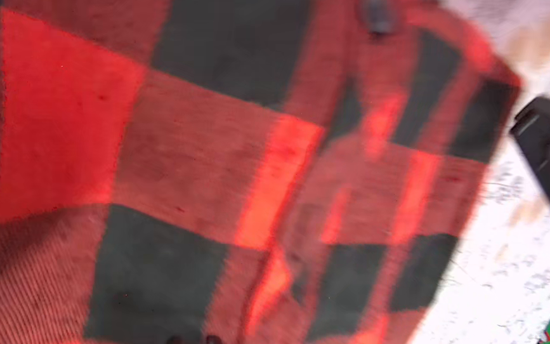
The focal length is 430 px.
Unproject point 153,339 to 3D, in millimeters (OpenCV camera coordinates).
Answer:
(-37, 46, 130)

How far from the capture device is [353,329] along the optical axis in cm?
20.6

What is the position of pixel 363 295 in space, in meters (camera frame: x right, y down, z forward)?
(0.036, 0.048, 0.202)

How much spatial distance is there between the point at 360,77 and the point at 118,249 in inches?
3.36

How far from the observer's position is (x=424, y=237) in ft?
0.74

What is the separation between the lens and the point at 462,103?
0.649 ft

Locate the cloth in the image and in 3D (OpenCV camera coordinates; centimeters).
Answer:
(165, 84), at (-2.8, -2.0, 10.2)

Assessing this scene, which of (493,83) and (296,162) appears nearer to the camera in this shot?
(296,162)

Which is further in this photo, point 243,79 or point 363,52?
point 363,52

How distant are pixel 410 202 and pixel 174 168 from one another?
12.4 centimetres

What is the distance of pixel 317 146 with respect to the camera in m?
0.13

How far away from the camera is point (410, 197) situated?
0.20 metres

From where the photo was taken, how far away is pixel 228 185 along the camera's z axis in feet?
0.40

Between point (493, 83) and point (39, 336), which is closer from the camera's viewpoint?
point (39, 336)

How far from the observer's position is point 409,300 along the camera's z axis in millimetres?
241

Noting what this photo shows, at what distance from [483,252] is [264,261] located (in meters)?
0.32

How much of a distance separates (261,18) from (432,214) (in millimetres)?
149

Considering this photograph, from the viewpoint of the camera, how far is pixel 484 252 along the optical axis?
0.41 m
